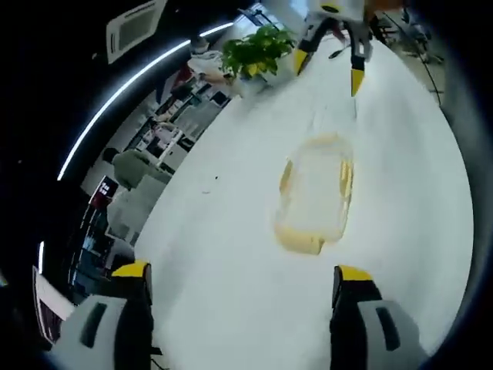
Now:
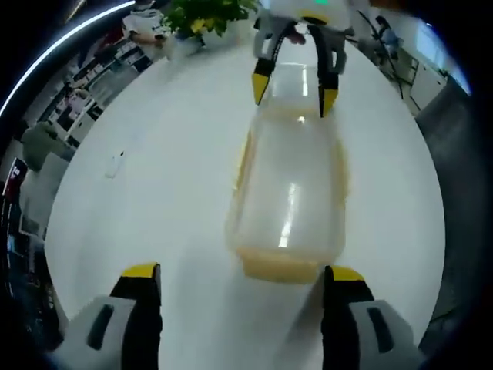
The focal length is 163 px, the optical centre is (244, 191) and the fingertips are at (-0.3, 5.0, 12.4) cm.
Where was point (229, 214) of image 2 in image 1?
[276, 211]
